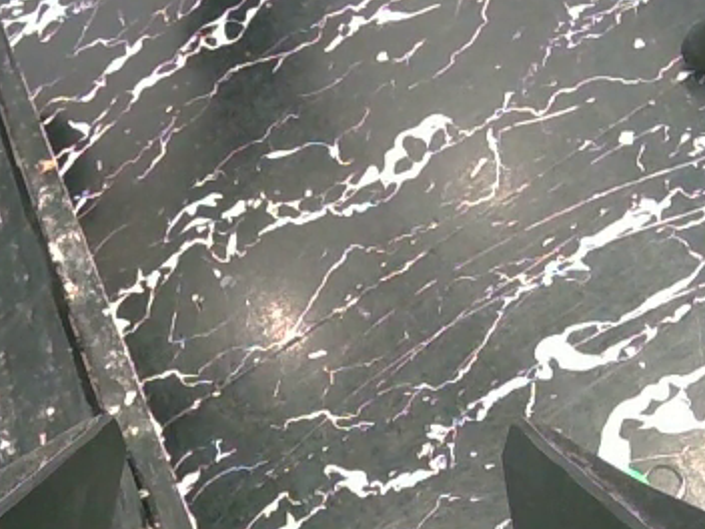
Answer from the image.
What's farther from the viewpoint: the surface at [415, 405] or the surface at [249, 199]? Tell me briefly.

The surface at [249, 199], I'd say.

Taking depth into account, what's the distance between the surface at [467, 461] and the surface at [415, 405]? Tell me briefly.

Roughly 1.3 inches.

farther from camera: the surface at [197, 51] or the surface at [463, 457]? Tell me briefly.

The surface at [197, 51] sits farther back.

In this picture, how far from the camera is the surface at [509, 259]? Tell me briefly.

Roughly 13.7 inches.

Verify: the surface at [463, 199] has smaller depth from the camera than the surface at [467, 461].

Nope

